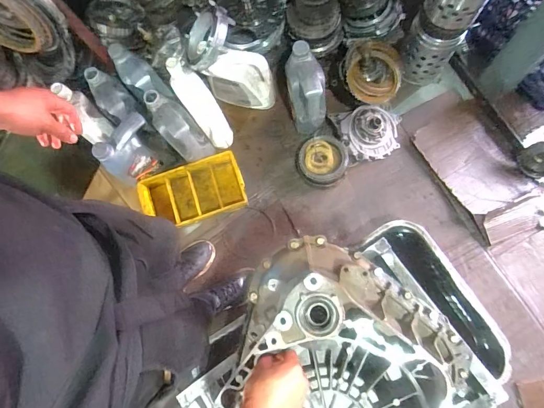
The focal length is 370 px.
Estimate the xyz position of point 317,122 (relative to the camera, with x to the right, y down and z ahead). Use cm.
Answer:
(15.9, -28.2, 127.2)

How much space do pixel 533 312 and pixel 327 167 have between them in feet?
2.74

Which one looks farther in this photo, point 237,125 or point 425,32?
point 237,125

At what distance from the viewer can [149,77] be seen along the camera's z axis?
114.7cm

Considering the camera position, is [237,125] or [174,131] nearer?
[174,131]

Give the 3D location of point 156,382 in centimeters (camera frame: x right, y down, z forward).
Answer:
(-15.2, 23.5, 48.2)

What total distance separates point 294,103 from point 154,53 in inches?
20.28

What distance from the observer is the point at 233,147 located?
4.521 ft

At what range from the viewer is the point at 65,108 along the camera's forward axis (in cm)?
56.2

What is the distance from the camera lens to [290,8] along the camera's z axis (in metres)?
1.21

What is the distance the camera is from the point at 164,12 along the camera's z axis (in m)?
1.30

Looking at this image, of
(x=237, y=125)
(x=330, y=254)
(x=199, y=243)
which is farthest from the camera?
(x=237, y=125)

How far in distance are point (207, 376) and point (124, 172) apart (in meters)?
0.69

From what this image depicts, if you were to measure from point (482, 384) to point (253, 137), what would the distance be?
1.00m

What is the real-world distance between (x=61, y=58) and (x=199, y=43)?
43.5 cm

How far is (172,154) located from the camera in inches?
52.64

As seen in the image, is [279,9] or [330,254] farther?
[279,9]

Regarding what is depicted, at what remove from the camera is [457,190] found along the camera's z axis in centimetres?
128.5

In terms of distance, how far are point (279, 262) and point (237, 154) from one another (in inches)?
30.89

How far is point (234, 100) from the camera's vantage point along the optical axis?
1364 millimetres

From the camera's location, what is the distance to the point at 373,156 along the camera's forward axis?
1.30m

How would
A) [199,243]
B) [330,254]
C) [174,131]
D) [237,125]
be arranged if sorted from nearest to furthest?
[330,254] → [174,131] → [199,243] → [237,125]

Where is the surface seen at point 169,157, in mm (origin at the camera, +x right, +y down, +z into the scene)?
(-371, -168, 1330)
